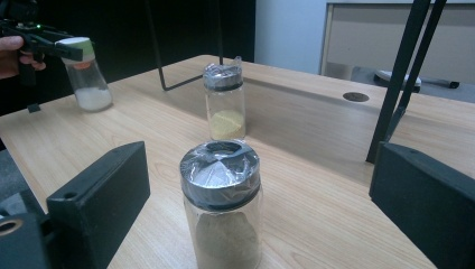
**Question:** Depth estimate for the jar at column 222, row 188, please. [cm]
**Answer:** Roughly 15.3 centimeters.

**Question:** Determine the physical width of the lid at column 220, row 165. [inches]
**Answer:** Roughly 2.1 inches.

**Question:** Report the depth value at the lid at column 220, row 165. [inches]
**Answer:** Roughly 6.6 inches.

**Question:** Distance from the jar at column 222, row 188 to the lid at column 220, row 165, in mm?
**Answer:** Roughly 20 millimeters.

